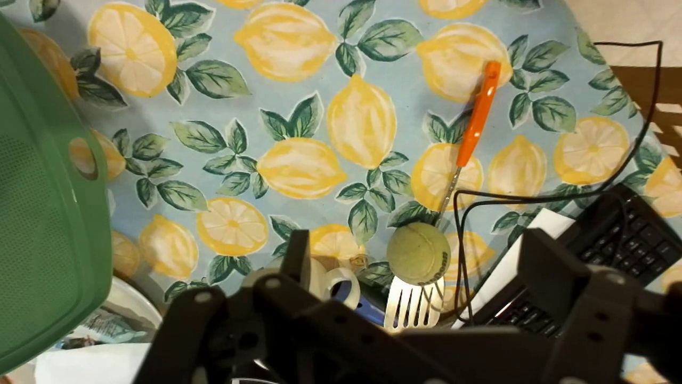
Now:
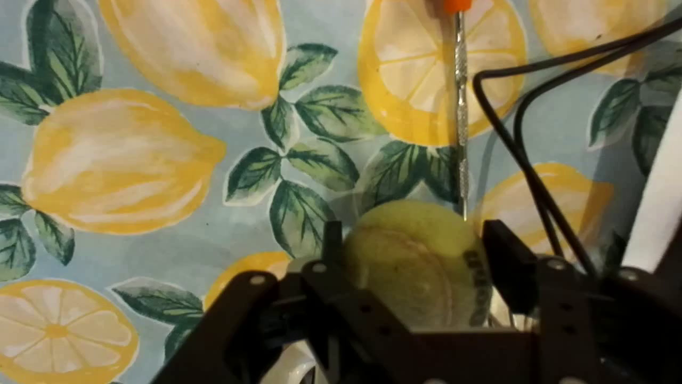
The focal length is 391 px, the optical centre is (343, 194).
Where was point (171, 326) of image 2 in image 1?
[284, 241]
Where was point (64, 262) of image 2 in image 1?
[256, 197]
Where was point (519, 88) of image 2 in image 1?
[472, 199]
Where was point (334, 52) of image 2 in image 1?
[407, 159]
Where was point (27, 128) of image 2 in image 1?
[273, 141]
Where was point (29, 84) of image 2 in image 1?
[284, 126]
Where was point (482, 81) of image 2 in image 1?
[460, 193]
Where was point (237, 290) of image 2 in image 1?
on the gripper
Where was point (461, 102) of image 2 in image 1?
[448, 197]
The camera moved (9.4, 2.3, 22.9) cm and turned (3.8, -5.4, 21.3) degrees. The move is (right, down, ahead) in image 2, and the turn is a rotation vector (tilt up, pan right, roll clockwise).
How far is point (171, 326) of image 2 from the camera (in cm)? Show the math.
Match in image 1: (284, 241)
Lens distortion: small
Without the rotation = (284, 241) rotated by (-3.8, 5.4, -21.3) degrees = (346, 278)
Disparity in x = 346 − 171 = 175 px
Pixels from centre = 346 − 343 = 3 px
Depth = (focal length × move right − pixels from centre × move ahead) / disparity = (391 × 9.4 − 3 × 22.9) / 175 = (3675.4 − 68.7) / 175 = 3606.7 / 175 = 20.6 cm
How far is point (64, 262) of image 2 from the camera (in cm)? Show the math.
Match in image 1: (256, 197)
Lens distortion: small
Without the rotation = (256, 197) rotated by (-3.8, 5.4, -21.3) degrees = (304, 247)
Disparity in x = 304 − 64 = 240 px
Pixels from centre = 304 − 343 = -39 px
Depth = (focal length × move right − pixels from centre × move ahead) / disparity = (391 × 9.4 − (-39) × 22.9) / 240 = (3675.4 − (-893.1)) / 240 = 4568.5 / 240 = 19.0 cm
